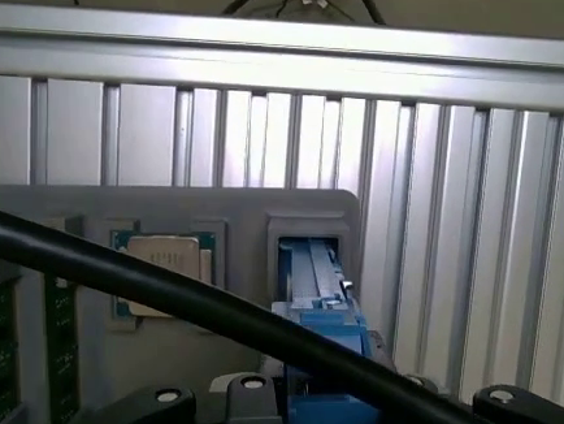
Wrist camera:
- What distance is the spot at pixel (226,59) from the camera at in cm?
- 27.5 centimetres
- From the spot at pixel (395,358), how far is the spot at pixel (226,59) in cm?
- 19.0 centimetres
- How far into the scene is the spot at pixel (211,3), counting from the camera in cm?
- 110.0 centimetres
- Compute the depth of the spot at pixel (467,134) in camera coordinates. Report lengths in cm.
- 27.8 centimetres
